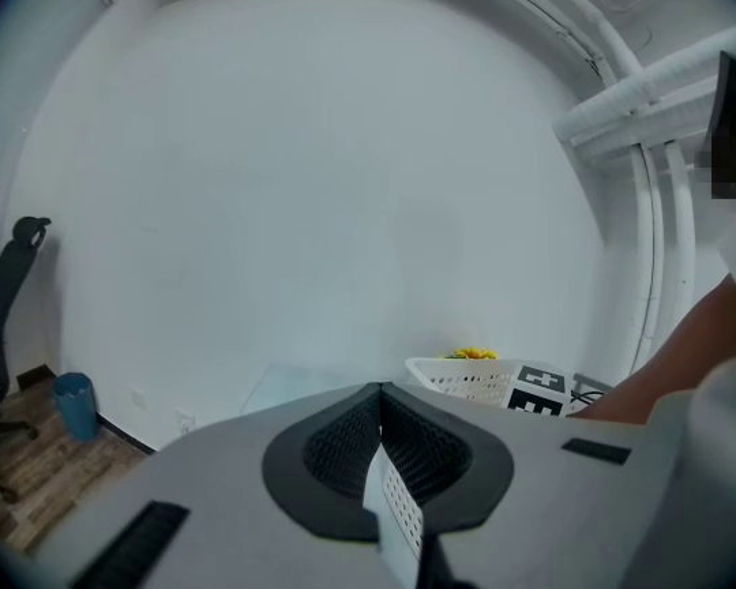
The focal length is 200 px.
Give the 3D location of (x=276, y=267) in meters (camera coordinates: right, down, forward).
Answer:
(-0.257, -0.072, 0.546)

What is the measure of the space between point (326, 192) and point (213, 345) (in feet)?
1.88

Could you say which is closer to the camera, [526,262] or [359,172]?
[359,172]

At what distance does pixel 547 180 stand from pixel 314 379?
1.19m

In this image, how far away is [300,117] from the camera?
1.625 feet

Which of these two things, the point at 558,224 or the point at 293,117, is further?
the point at 558,224

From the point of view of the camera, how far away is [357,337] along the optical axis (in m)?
0.60

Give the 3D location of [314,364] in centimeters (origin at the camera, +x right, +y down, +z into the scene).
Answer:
(-16.1, 21.0, 59.4)

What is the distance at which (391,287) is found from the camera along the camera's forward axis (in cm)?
59.1

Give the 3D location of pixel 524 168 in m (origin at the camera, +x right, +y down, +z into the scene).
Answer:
(0.618, -0.498, 0.605)

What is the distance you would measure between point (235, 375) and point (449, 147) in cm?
101.2

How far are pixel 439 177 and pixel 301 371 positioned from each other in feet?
2.41

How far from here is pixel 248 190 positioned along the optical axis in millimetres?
508

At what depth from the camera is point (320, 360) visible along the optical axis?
0.59 m

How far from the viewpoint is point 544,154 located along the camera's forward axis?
0.61m

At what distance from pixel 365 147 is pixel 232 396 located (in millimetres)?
886

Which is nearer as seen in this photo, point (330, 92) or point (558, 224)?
point (330, 92)

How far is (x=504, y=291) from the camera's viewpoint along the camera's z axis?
64.5 centimetres

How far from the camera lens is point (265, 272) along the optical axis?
54.4 centimetres

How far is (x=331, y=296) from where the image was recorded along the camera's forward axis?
0.57m

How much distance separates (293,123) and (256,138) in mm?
121
